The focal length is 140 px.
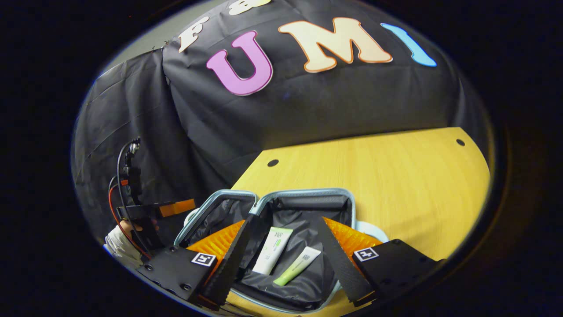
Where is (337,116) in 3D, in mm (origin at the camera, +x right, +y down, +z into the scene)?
(226, -212, 514)

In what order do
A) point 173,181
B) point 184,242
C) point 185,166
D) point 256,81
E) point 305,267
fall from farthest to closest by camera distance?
point 185,166 > point 173,181 > point 256,81 > point 184,242 > point 305,267

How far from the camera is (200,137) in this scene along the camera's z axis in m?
0.760

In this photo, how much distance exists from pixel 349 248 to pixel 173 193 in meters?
0.876

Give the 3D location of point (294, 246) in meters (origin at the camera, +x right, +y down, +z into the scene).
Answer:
(0.028, 0.229, 0.280)

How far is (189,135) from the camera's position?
2.510 feet

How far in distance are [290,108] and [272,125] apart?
12.5 centimetres

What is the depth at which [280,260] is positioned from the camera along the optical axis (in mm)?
257

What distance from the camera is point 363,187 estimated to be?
0.349m

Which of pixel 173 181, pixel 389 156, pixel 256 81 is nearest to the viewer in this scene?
pixel 389 156

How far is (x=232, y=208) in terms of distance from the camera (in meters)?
0.403

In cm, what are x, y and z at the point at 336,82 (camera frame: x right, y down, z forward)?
(20.3, -33.7, 41.7)

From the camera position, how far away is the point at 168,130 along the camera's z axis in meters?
0.608

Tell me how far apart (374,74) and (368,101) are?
0.141 m

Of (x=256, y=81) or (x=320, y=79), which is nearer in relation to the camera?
(x=320, y=79)

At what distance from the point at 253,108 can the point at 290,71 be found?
0.804ft

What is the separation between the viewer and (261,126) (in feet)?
2.084

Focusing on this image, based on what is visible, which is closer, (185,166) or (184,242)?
(184,242)

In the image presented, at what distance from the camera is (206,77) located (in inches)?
19.68

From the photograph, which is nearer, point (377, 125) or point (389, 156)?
point (389, 156)

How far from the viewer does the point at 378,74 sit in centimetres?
33.0

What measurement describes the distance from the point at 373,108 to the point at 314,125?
10.69 inches

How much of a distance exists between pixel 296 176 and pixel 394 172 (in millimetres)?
345
